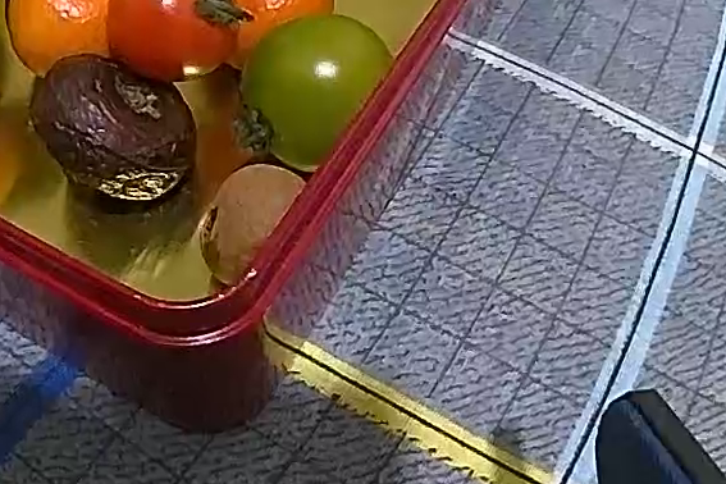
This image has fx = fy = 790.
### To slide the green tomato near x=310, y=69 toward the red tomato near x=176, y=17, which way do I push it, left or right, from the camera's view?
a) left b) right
a

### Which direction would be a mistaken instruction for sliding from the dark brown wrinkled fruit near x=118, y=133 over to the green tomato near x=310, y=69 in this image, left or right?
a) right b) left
b

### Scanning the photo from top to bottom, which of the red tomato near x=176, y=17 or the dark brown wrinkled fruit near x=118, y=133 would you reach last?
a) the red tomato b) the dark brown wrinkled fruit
b

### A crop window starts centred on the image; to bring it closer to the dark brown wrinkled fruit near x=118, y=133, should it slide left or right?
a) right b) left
b

